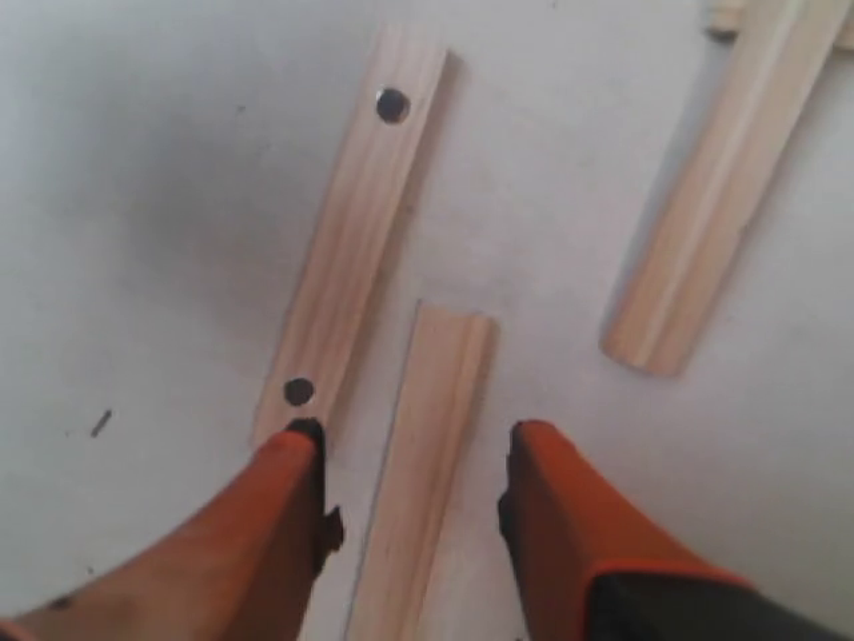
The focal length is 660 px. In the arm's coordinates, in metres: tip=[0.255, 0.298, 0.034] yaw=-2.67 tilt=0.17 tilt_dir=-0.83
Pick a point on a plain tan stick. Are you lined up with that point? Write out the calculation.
Plain tan stick: pixel (430, 442)
Going straight down, the gripper lands at: (428, 383)
Error right in the picture ≈ 0.001 m
Error up in the picture ≈ -0.016 m
Picture right, in the arm's axes = (cos(yaw), sin(yaw)) = (cos(-2.67), sin(-2.67)) = (-0.891, -0.454)
Picture up, in the arm's axes = (-sin(yaw), cos(yaw)) = (0.454, -0.891)
Move = error right × picture right + error up × picture up = 0.001 × (-0.891, -0.454) + (-0.016) × (0.454, -0.891) = (-0.008, 0.014) m
New position = tip + move = (0.255, 0.298) + (-0.008, 0.014) = (0.247, 0.312) m
Length of the move = √((-0.008)² + 0.014²) = 0.016 m
Lined up (within 0.02 m)? 0.016 < 0.02, so yes
